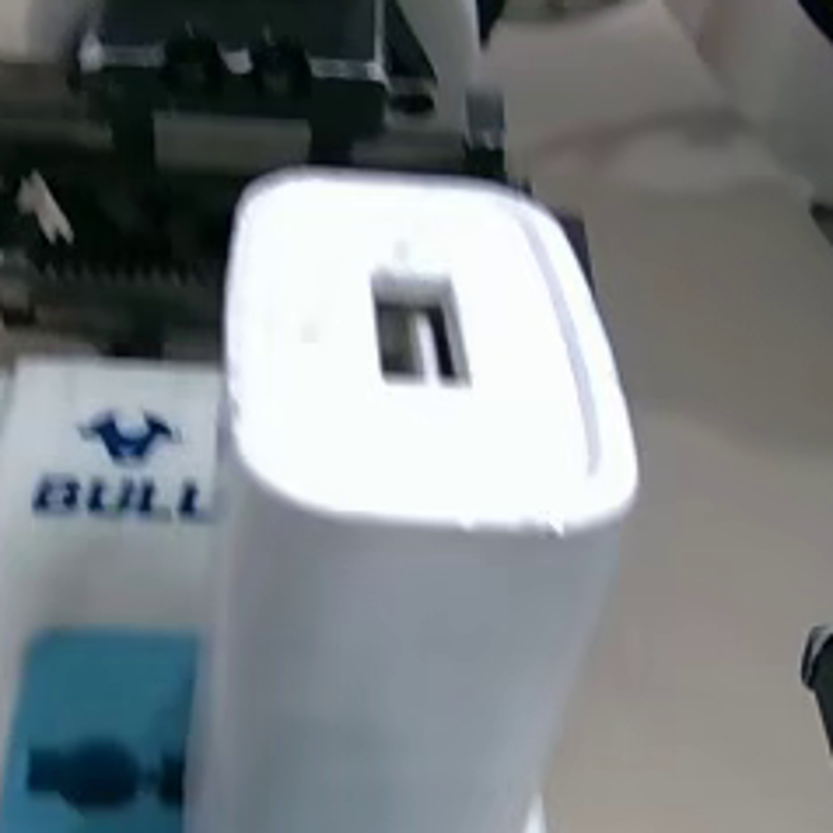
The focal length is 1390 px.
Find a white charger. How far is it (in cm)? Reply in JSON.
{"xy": [425, 428], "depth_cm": 8.6}
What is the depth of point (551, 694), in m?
0.089
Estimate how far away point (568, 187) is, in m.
0.280
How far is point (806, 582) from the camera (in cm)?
19.4
